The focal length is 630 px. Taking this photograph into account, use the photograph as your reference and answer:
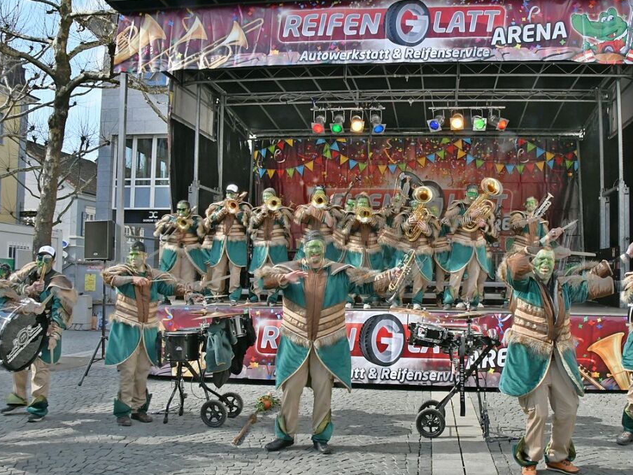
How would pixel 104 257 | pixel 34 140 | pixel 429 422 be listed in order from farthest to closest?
pixel 34 140
pixel 104 257
pixel 429 422

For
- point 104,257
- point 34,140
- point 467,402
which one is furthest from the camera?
point 34,140

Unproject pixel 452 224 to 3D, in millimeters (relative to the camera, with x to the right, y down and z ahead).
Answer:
(2062, -190, 9448)

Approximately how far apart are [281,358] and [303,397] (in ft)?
7.54

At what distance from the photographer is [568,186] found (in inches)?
503

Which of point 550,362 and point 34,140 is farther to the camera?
point 34,140

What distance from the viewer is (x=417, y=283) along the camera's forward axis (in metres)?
9.33

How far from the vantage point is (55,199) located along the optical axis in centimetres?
1132

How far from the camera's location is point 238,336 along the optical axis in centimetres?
650

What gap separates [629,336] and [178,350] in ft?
13.9

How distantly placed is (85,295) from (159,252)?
613cm

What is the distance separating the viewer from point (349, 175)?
44.5 ft

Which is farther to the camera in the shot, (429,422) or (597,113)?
(597,113)

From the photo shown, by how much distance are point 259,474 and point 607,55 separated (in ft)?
23.2

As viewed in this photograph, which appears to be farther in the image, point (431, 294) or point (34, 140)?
point (34, 140)

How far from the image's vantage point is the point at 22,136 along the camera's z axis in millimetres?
21357

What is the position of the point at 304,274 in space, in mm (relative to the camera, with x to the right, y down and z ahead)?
(-98, 309, 5243)

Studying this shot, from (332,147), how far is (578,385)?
9816 mm

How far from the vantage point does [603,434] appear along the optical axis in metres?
5.75

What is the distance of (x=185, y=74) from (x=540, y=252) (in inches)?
311

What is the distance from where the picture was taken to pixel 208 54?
916cm

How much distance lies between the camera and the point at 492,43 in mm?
8510

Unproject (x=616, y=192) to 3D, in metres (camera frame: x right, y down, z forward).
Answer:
(4.84, -0.73, 10.03)
